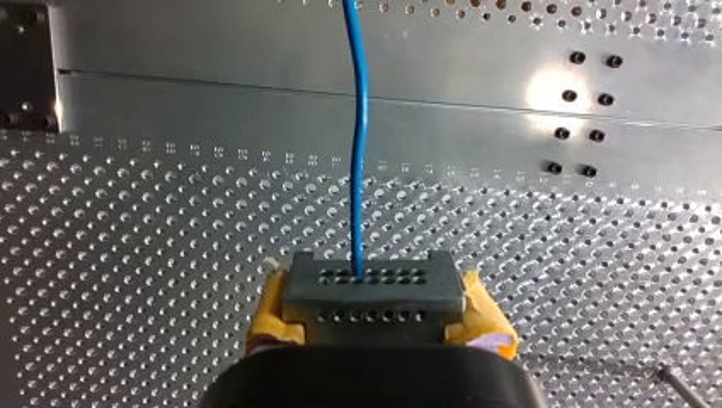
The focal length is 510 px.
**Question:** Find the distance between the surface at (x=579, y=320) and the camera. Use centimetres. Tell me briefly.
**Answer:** Measured from the camera, the surface at (x=579, y=320) is 48.7 cm away.

